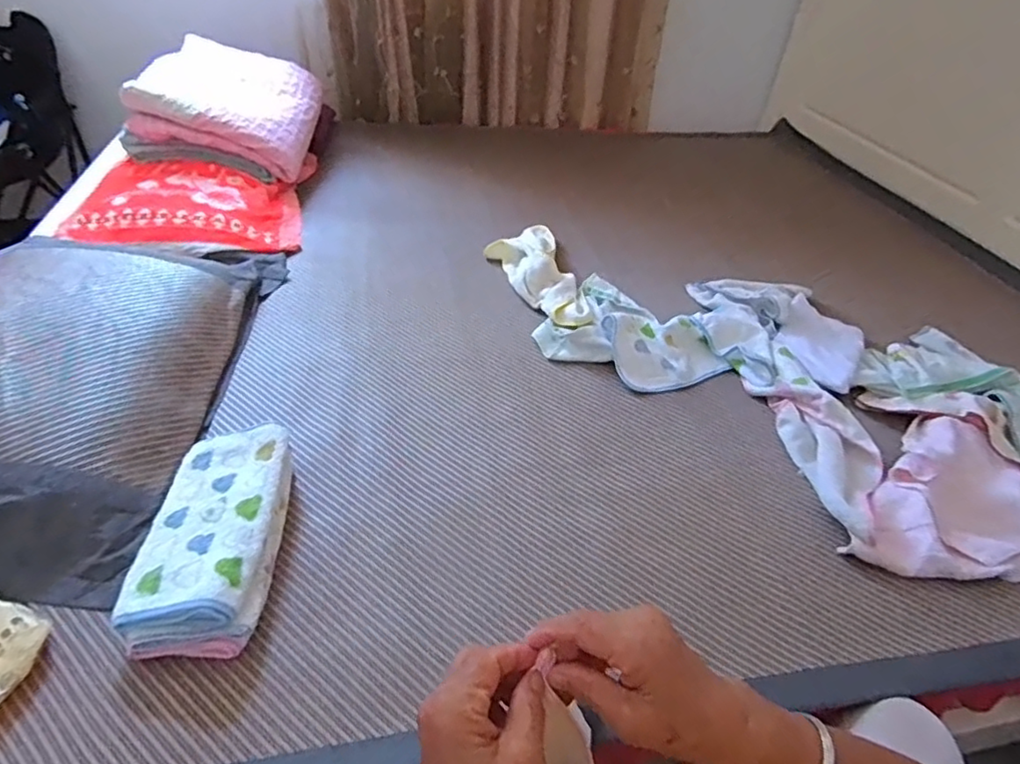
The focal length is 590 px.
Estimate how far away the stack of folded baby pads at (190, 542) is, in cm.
66.0
